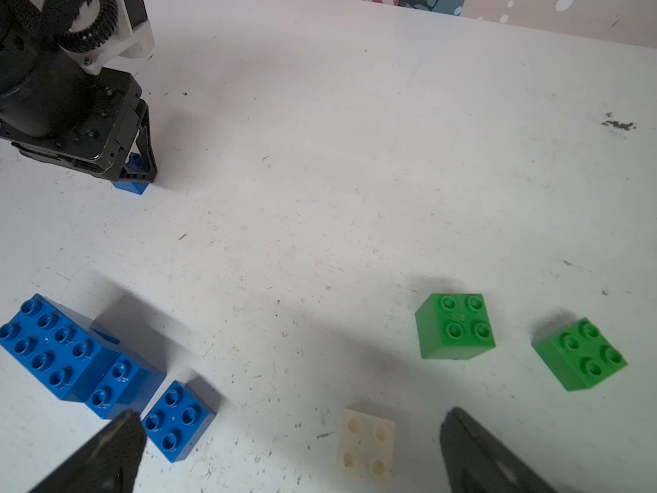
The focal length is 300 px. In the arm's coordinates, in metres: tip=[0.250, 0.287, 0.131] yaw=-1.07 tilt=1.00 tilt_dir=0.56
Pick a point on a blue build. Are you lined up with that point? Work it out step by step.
Blue build: pixel (59, 348)
Spot straight below the gripper: (310, 435)
Error right in the image ≈ -0.143 m
Error up in the image ≈ 0.038 m
Image right, in the arm's axes = (cos(yaw), sin(yaw)) = (cos(-1.07), sin(-1.07)) = (0.480, -0.877)
Image up, in the arm's axes = (-sin(yaw), cos(yaw)) = (0.877, 0.480)
Move = error right × image right + error up × image up = -0.143 × (0.480, -0.877) + 0.038 × (0.877, 0.480) = (-0.035, 0.144) m
Goal = tip + move = (0.250, 0.287) + (-0.035, 0.144) = (0.215, 0.431) m
Length of the move = √((-0.035)² + 0.144²) = 0.148 m
Lined up (within 0.02 m)? 0.148 ≥ 0.02, so no
